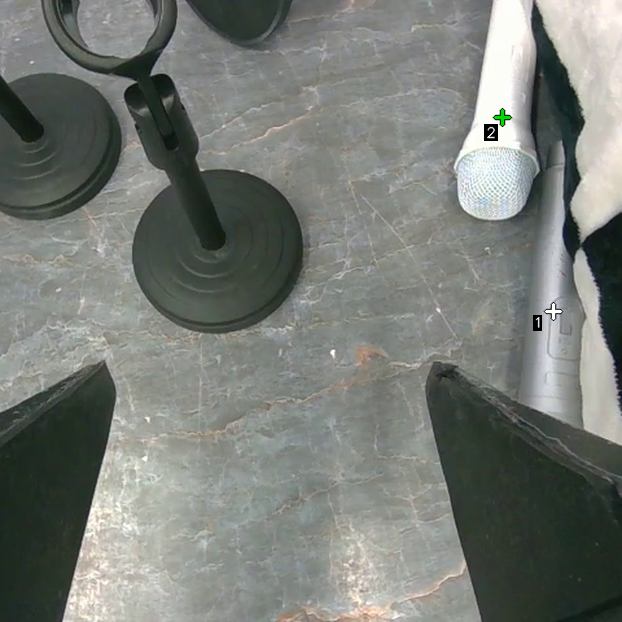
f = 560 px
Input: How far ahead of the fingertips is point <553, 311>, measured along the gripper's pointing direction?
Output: About 12.2 centimetres.
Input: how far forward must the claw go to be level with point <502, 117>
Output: 23.0 centimetres forward.
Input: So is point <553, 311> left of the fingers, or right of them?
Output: It's right for point <553, 311>.
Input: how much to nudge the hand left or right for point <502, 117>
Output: 14.2 centimetres to the right, more or less.
